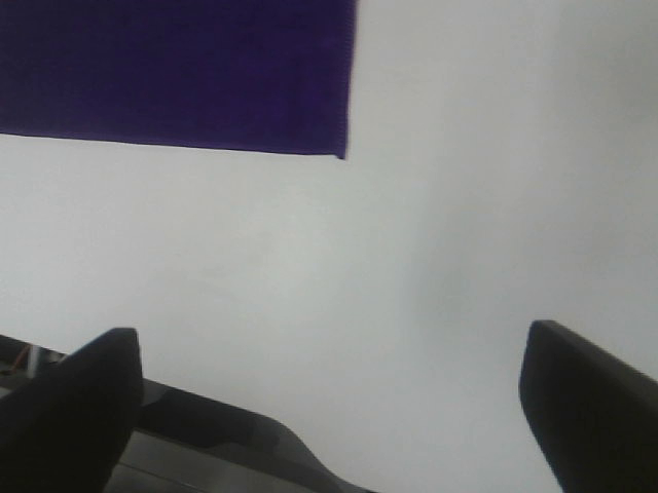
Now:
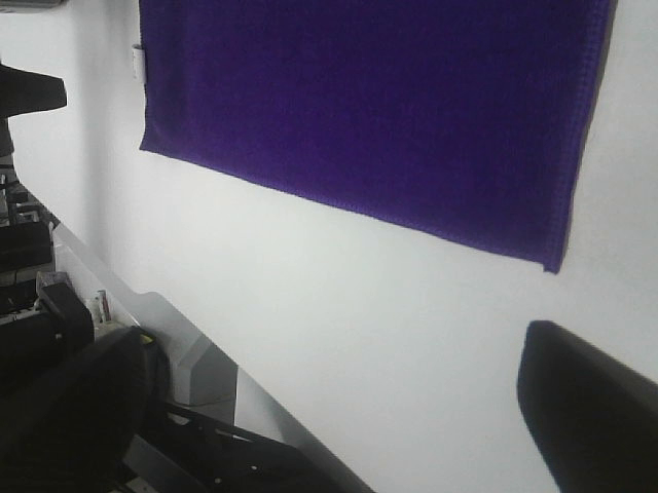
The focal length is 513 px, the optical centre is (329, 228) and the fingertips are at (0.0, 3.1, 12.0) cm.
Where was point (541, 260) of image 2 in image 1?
[335, 152]
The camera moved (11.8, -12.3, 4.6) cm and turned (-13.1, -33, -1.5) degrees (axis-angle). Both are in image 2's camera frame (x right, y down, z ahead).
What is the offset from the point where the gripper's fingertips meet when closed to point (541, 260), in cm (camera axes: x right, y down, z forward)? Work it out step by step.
Match in image 1: (335, 152)
Lens distortion: small
Without the rotation = (335, 152) rotated by (13.1, 33, 1.5) degrees = (691, -4)
Disparity in y = -4 - 260 = -264 px
Pixels from centre = -4 - 228 = -232 px
Depth = (focal length * move down - pixels from centre * move ahead) / disparity = (513 * (-12.3) - (-232) * 4.6) / (-264) = (-6309.9 - (-1067.2)) / (-264) = -5242.7 / (-264) = 19.9 cm
Right of the camera = (x - centre x) * depth / focal length = (541 - 329) * 19.9 / 513 = 8.2 cm
Down from the camera = (y - centre y) * depth / focal length = (260 - 228) * 19.9 / 513 = 1.2 cm
From the fingertips = (right, down, depth) - fingertips = (8.2, 1.2, 19.9) - (0.0, 3.1, 12.0) = (8.2, -1.9, 7.9) cm
Is that point where the fingertips would close? no
